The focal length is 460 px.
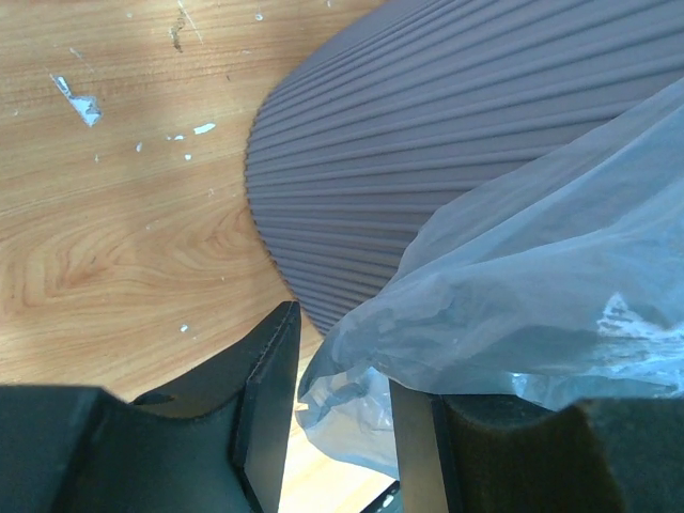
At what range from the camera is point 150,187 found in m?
0.169

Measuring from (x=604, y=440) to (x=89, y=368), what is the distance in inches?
6.66

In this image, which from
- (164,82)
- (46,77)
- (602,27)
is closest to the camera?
(602,27)

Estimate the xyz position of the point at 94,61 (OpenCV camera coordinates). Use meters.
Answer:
(-0.083, -0.066, 0.155)

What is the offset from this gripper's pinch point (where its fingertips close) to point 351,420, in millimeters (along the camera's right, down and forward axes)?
(2, 29, -11)

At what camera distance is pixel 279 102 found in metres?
0.177

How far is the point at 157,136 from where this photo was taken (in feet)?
0.556

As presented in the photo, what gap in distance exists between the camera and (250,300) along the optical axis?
0.651 ft

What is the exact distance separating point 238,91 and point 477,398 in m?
0.157

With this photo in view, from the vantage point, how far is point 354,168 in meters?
0.142

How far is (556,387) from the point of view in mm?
83

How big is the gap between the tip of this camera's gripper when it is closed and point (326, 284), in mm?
29

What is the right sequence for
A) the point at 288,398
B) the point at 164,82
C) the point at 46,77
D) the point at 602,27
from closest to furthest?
the point at 602,27, the point at 288,398, the point at 46,77, the point at 164,82

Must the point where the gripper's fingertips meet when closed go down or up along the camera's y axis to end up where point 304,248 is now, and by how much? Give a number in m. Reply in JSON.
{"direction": "up", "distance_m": 0.023}

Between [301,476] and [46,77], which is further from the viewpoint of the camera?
[301,476]

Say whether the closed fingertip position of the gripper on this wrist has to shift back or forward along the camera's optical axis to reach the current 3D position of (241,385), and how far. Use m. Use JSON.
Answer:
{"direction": "back", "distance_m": 0.067}

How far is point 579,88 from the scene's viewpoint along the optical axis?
0.093 m

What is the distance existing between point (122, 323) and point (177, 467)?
13.0 cm

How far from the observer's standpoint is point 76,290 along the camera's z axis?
6.15 inches

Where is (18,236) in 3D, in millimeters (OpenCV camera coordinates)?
(-102, -6, 145)

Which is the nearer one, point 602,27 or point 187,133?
point 602,27

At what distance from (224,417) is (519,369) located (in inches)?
2.08

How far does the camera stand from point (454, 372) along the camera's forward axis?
0.088 m

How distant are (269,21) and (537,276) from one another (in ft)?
0.547

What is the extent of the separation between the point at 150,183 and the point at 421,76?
105mm

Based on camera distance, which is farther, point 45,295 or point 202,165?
point 202,165

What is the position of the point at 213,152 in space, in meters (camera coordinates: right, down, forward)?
(-0.051, -0.041, 0.183)
